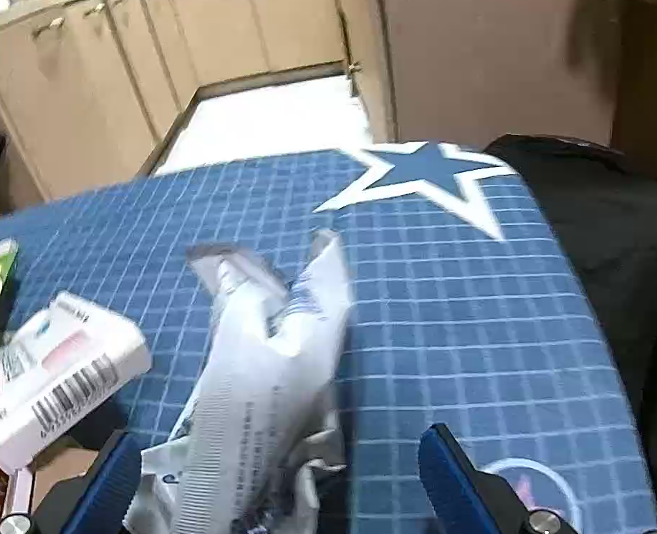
<question>depth from camera for the crumpled wrapper @ (263, 419)</question>
<answer>11.2 cm</answer>
<question>The surface at (188, 145) vs the surface at (286, 483): how much deeper into the scene is the first?</question>
<answer>163.3 cm</answer>
<question>Find the distance between the surface at (347, 101) and the camera.</question>
<answer>183.5 cm</answer>
<question>Estimate the distance from the camera to the surface at (360, 431).</question>
<answer>14.5 cm</answer>
<question>Report the depth value at the surface at (460, 428).</question>
<answer>14.1 cm</answer>
<question>From the camera's point of view, is the surface at (466, 211) more than 40 cm away? Answer yes or no.</question>
<answer>no</answer>
<question>what is distance between the crumpled wrapper @ (263, 419) and the surface at (286, 483)</question>
<answer>1.9 cm</answer>
